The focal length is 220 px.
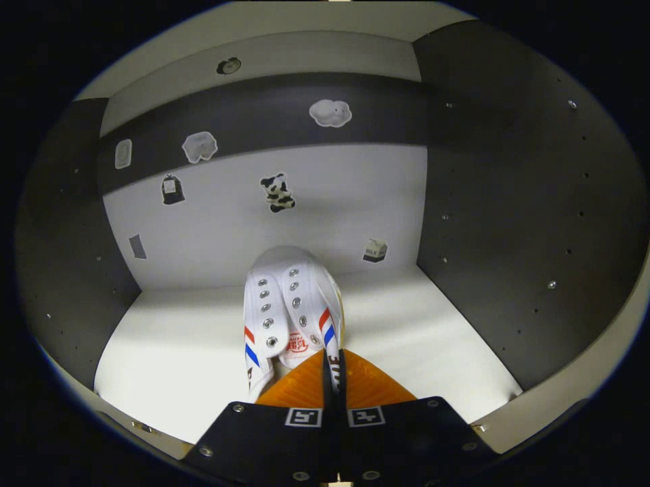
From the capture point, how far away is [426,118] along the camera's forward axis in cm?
21.9

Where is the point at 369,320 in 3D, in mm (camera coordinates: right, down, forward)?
(53, 105, 240)

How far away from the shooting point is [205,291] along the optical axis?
0.965 feet

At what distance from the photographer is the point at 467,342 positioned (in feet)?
0.599

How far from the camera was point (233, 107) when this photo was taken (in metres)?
0.189

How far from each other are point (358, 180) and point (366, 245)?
0.348 feet

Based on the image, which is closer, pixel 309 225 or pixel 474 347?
pixel 474 347

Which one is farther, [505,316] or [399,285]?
[399,285]

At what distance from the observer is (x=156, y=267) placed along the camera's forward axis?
0.269 metres

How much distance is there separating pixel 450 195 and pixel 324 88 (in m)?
0.207

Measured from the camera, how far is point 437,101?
182 mm

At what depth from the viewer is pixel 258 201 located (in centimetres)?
25.4

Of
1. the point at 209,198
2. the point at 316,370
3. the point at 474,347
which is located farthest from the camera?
the point at 209,198

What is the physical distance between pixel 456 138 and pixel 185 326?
1.393 feet

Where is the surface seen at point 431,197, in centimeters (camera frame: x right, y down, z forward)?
(14.4, -7.1, 26.3)

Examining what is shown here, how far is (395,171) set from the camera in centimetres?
25.7

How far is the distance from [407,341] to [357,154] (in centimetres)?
25.3

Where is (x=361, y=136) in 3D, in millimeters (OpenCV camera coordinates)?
(43, -146, 230)

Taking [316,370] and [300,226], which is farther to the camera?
[300,226]

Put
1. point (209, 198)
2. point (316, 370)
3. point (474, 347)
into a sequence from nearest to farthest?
point (316, 370)
point (474, 347)
point (209, 198)

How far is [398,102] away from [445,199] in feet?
0.508

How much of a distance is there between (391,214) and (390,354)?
20.3 cm

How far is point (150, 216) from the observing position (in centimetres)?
22.9
